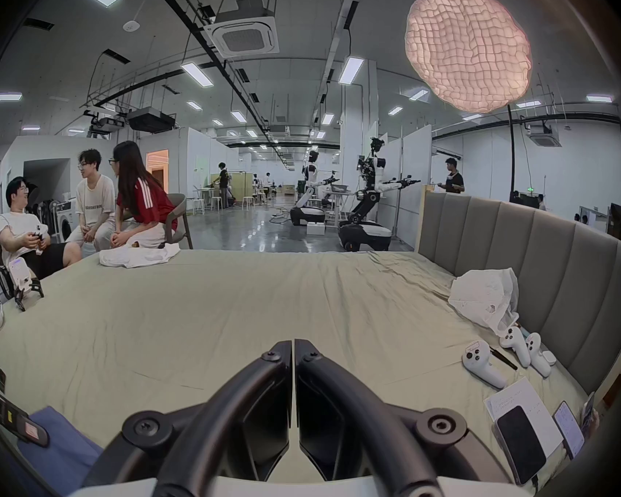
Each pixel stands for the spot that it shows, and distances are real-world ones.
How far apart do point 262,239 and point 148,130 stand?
624.3 centimetres

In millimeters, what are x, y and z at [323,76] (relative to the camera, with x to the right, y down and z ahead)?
(437, -4775, 4473)

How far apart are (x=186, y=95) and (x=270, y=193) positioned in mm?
4729

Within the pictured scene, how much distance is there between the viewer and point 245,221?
14.802 ft

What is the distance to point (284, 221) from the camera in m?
4.50

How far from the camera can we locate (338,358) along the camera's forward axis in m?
0.37

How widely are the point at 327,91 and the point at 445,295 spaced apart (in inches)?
275.91

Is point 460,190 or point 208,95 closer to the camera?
point 460,190

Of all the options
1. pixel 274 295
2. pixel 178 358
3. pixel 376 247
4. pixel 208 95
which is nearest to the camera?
pixel 178 358

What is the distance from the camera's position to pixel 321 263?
0.88m

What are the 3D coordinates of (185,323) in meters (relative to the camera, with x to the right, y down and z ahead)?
(-0.304, 0.183, 0.423)

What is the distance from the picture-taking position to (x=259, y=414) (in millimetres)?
60

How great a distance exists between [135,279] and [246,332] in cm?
54.3

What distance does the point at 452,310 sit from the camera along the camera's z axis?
1.718 ft

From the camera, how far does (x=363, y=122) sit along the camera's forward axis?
5.16 metres

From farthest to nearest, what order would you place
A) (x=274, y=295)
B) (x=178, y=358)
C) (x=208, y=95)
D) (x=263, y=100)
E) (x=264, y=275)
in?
(x=263, y=100) → (x=208, y=95) → (x=264, y=275) → (x=274, y=295) → (x=178, y=358)

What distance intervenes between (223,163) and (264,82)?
3.19m

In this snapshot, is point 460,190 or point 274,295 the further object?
point 460,190

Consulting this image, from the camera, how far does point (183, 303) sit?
1.646 ft

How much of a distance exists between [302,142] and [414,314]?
7492 millimetres

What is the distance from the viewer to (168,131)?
5.14m

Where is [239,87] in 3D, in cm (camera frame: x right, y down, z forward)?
(-207.5, -491.0, 481.3)

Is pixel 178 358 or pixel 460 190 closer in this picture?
pixel 178 358
